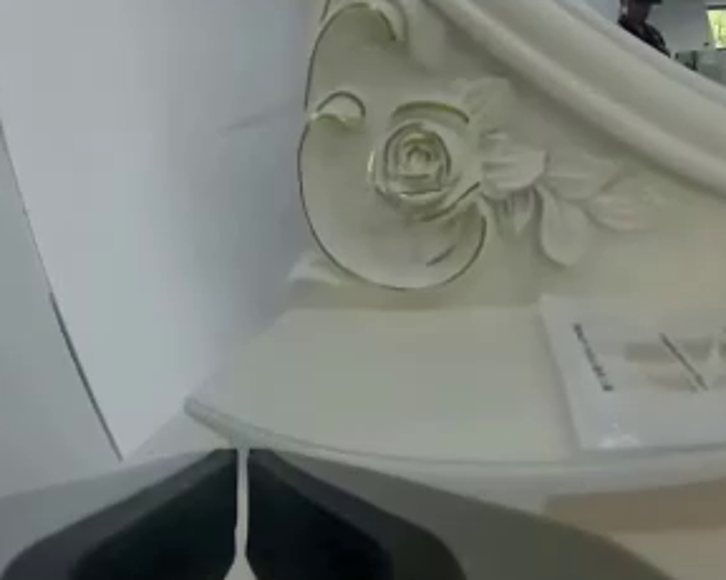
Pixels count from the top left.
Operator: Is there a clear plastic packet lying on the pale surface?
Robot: Yes, a clear packet is lying on the right side of the surface.
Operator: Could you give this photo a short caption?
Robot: A gripper reaches toward an ornate cream piece of furniture beside a white wall.
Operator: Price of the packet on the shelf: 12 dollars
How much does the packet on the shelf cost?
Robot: The packet costs 12 dollars.
Operator: camera to the spot at <475, 54> distance pls
Use cm.
Robot: roughly 18.8 centimeters
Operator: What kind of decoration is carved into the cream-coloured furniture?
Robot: A rose with leaves and scrolls
Operator: is the spot at <64, 250> more distant from the lens than the spot at <497, 41>
Return a boolean.
Robot: true
